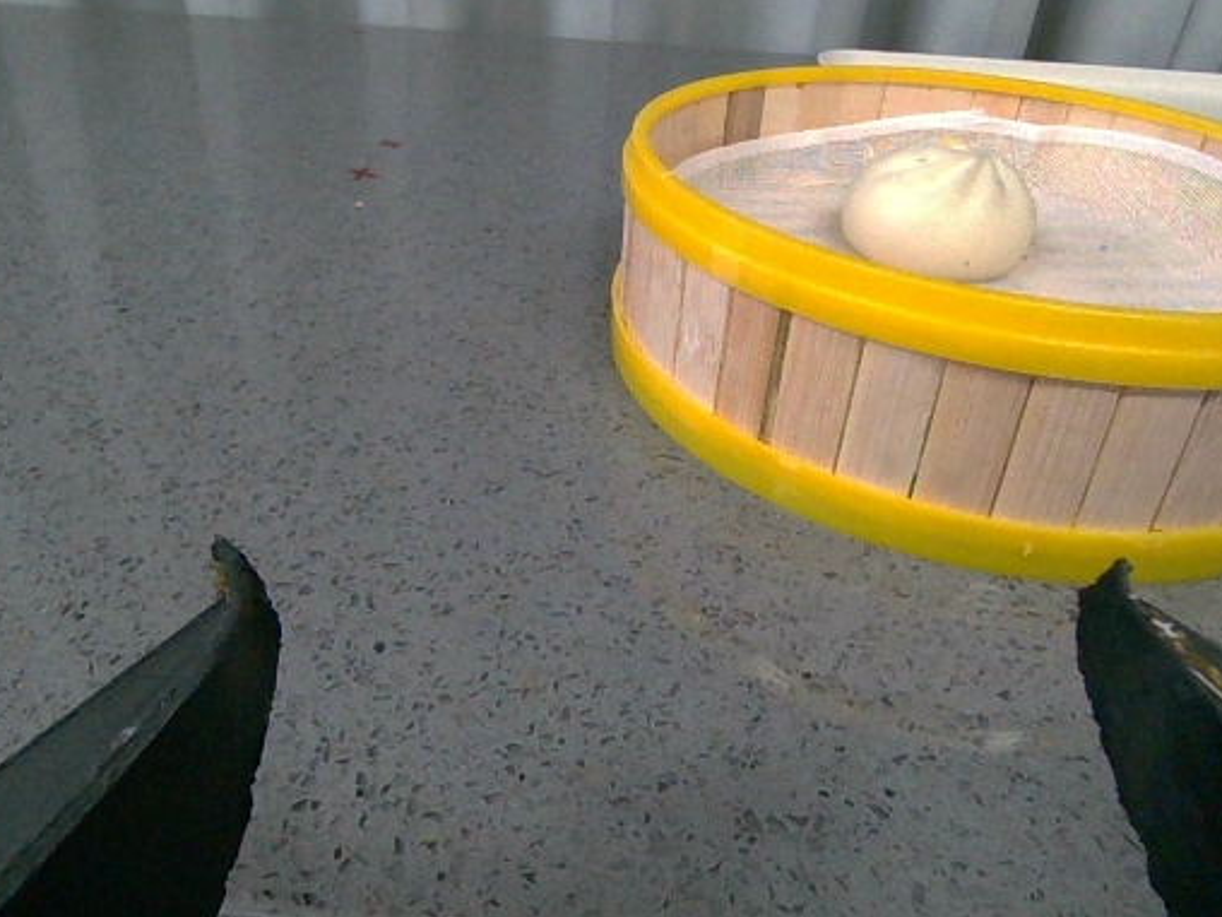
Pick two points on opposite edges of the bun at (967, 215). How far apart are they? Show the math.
Actual size ≈ 5.8 cm
Endpoints: (850, 192), (1034, 229)
Apparent size = √((1034 − 850)² + (229 − 192)²) = 188 px
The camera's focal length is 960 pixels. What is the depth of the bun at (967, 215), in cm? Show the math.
Distance from the camera = focal length × actual size / apparent size = 960 × 5.8 / 188 = 29.6 cm
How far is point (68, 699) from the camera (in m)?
0.182
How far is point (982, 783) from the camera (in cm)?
17.5
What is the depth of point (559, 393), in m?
0.284
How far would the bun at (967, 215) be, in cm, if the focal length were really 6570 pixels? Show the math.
Distance from the camera = focal length × actual size / apparent size = 6570 × 5.8 / 188 = 202.7 cm
